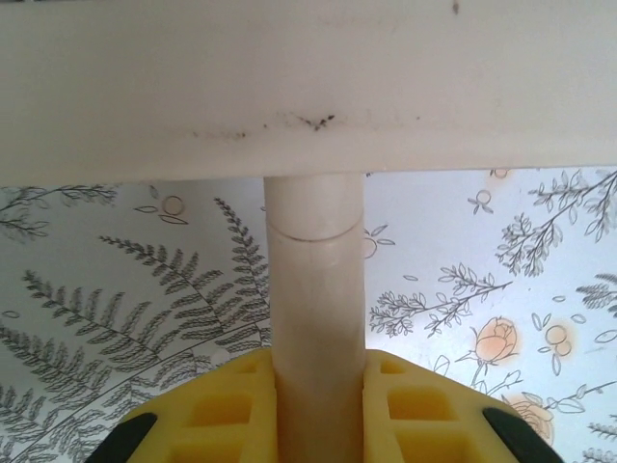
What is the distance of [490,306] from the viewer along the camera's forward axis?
150 mm

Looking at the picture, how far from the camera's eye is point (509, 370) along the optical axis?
0.494ft

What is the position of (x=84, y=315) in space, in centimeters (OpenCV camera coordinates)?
(-8.2, 3.0, 13.5)

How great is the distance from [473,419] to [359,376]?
2.2 cm

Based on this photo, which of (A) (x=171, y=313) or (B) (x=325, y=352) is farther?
(A) (x=171, y=313)

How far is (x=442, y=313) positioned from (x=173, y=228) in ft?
0.355

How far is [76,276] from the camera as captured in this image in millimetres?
134

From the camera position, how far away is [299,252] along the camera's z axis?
0.212ft

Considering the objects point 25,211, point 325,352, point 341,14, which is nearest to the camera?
point 341,14

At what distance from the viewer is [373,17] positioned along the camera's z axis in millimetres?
49

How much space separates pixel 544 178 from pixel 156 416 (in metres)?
0.160

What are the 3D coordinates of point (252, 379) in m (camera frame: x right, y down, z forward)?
(-0.012, 0.029, 0.073)

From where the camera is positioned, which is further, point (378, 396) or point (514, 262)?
point (514, 262)

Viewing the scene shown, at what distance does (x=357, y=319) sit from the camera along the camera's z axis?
72 millimetres

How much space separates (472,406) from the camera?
0.064 m

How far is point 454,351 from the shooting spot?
0.486ft

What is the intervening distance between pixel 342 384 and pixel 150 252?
0.094m

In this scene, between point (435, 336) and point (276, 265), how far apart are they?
0.103 m

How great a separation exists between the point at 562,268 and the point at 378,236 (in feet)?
0.259

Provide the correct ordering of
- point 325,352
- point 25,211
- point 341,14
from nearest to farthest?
1. point 341,14
2. point 325,352
3. point 25,211

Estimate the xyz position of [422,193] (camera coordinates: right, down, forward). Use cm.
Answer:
(4.3, -1.5, 14.7)

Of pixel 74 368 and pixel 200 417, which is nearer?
pixel 200 417

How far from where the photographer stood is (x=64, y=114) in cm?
5.1
